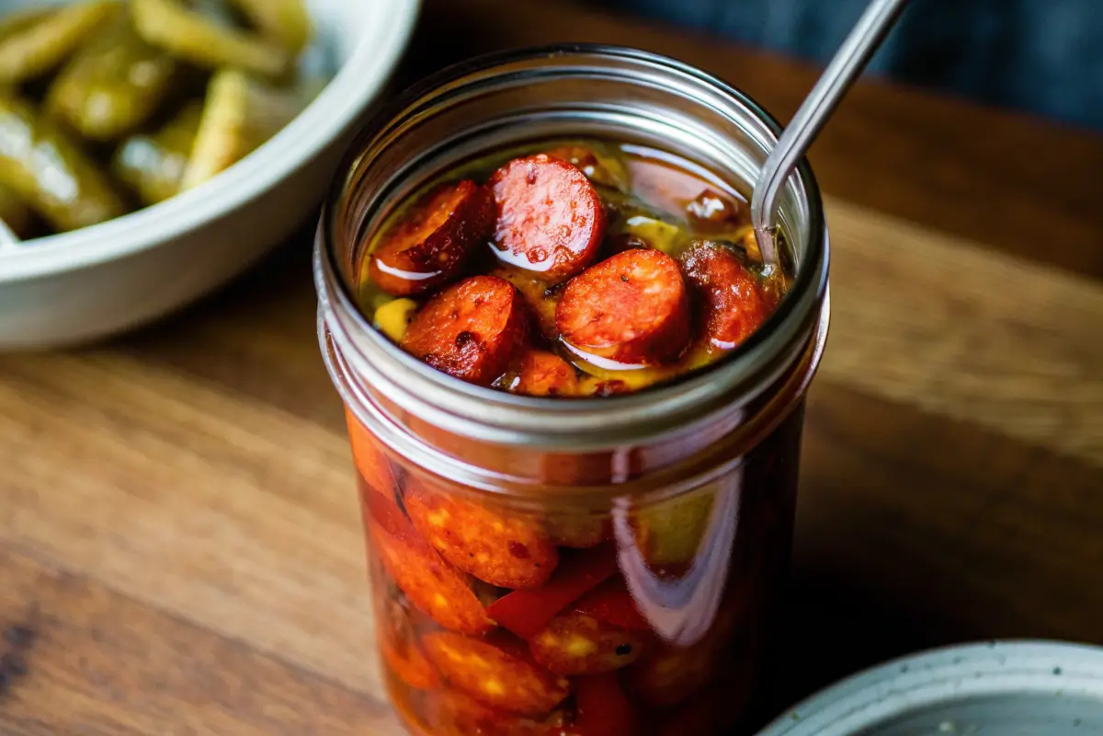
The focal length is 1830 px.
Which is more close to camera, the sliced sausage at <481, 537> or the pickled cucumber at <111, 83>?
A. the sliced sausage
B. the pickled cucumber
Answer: A
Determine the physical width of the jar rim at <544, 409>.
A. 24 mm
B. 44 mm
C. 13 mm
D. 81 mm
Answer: D
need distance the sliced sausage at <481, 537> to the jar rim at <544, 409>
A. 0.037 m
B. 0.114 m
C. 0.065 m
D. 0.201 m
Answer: A
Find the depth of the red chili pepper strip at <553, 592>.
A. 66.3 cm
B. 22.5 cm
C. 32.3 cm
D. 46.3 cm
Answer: C
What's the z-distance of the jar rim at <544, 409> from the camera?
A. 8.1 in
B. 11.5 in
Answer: B
